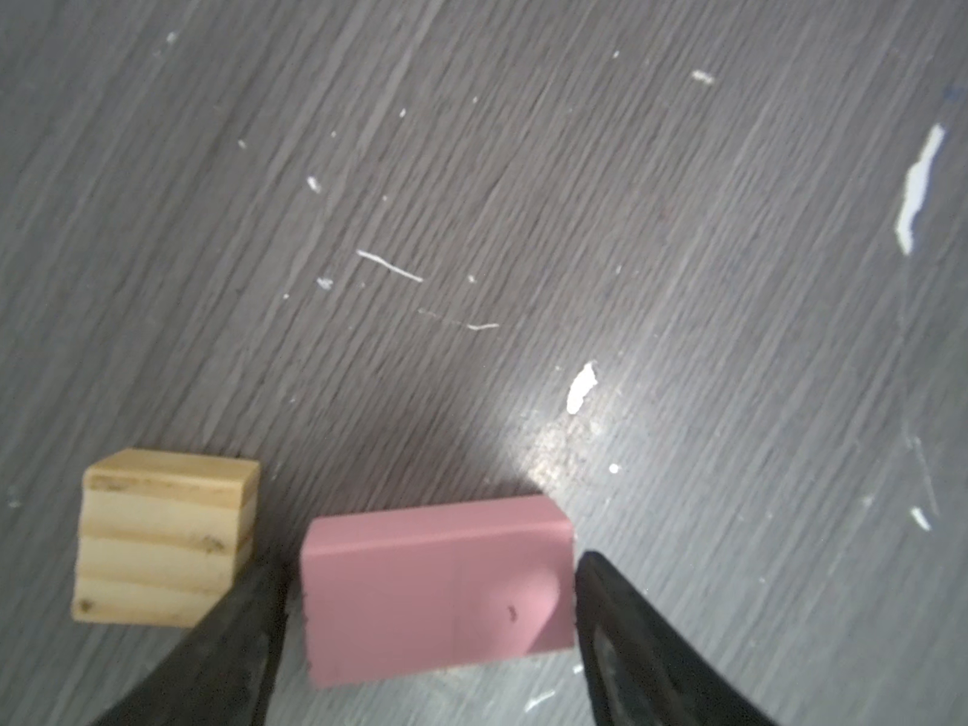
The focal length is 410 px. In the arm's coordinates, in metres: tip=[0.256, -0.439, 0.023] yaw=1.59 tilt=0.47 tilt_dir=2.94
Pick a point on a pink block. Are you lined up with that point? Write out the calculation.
Pink block: pixel (434, 596)
Going straight down, the gripper lands at: (420, 584)
Offset right in the image ≈ 0.002 m
Offset up in the image ≈ 0.002 m
Image right, in the arm's axes = (cos(yaw), sin(yaw)) = (cos(1.59), sin(1.59)) = (-0.019, 1.000)
Image up, in the arm's axes = (-sin(yaw), cos(yaw)) = (-1.000, -0.019)
Move = offset right * image right + offset up * image up = 0.002 * (-0.019, 1.000) + 0.002 * (-1.000, -0.019) = (-0.002, 0.002) m
New position = tip + move = (0.256, -0.439) + (-0.002, 0.002) = (0.254, -0.437) m
Length of the move = sqrt((-0.002)^2 + 0.002^2) = 0.003 m
Lined up (within 0.02 m)? 0.003 < 0.02, so yes
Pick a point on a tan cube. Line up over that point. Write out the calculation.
Tan cube: pixel (164, 541)
Going straight down, the gripper lands at: (420, 584)
Offset right in the image ≈ -0.052 m
Offset up in the image ≈ 0.016 m
Image right, in the arm's axes = (cos(yaw), sin(yaw)) = (cos(1.59), sin(1.59)) = (-0.019, 1.000)
Image up, in the arm's axes = (-sin(yaw), cos(yaw)) = (-1.000, -0.019)
Move = offset right * image right + offset up * image up = -0.052 * (-0.019, 1.000) + 0.016 * (-1.000, -0.019) = (-0.015, -0.052) m
New position = tip + move = (0.256, -0.439) + (-0.015, -0.052) = (0.241, -0.491) m
Length of the move = sqrt((-0.015)^2 + (-0.052)^2) = 0.054 m
Lined up before the move (within 0.02 m)? 0.054 >= 0.02, so no
